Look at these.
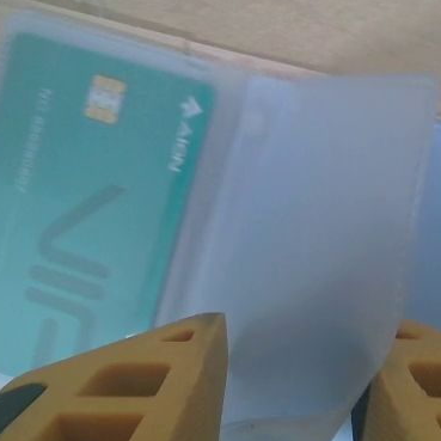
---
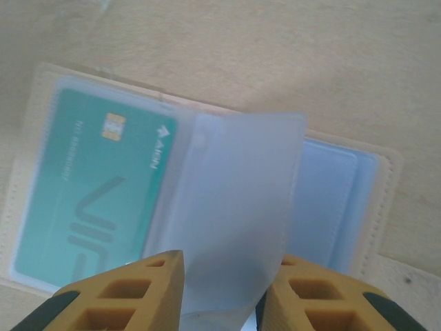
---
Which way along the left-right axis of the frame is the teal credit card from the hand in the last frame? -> left
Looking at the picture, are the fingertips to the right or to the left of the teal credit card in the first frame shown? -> right
